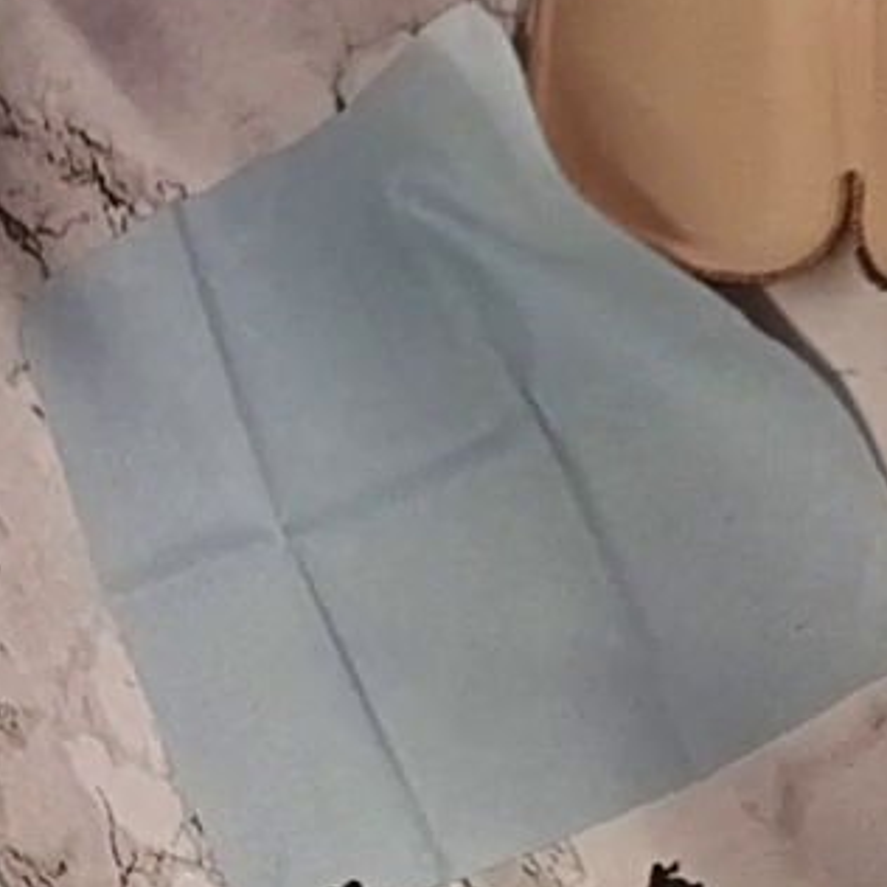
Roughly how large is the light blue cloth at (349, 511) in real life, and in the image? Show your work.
Real span ≈ 12.6 cm
Edge pixels: (121, 629), (733, 314)
Span in the image = √((733 − 121)² + (629 − 314)²) = 688 px
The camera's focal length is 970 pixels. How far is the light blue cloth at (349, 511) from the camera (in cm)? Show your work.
Depth = focal length × real span ÷ span in the image = 970 × 12.6 ÷ 688 = 17.8 cm
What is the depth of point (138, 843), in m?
0.167
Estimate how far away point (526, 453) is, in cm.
16.6
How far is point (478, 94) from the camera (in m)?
0.173
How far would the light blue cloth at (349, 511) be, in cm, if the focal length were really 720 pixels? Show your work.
Depth = focal length × real span ÷ span in the image = 720 × 12.6 ÷ 688 = 13.2 cm
